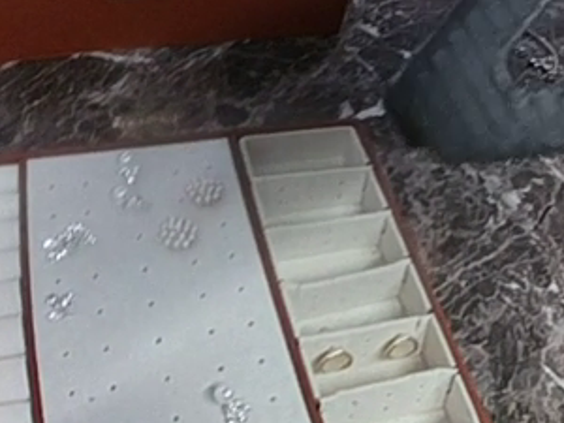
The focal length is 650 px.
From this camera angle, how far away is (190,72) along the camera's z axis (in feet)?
1.087

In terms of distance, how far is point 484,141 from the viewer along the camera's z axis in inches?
3.42

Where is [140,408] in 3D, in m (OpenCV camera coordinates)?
(-0.047, 0.064, 0.202)

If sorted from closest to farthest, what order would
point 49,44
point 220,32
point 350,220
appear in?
point 350,220
point 49,44
point 220,32

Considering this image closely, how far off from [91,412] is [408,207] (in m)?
0.171

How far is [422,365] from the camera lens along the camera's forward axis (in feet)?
0.791

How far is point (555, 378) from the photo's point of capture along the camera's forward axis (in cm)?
25.1

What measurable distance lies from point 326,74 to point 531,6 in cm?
27.0

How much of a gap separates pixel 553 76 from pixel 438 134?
329 mm

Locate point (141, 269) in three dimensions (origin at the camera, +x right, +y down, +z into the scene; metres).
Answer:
(-0.052, 0.021, 0.234)

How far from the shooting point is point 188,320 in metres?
0.225

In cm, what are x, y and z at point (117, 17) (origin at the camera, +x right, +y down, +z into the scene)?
(-8.7, -9.8, 31.7)

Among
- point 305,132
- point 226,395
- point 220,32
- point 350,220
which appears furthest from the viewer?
point 220,32

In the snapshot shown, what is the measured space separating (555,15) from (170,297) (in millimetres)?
349

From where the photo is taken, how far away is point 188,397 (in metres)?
0.208

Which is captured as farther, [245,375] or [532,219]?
[532,219]

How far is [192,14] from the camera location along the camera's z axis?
12.92 inches

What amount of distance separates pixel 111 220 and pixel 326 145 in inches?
4.00

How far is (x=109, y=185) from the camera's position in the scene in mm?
254

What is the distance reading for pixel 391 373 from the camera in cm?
23.8

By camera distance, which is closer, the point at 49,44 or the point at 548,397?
the point at 548,397

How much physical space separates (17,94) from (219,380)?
187mm

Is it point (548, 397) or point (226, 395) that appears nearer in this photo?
point (226, 395)
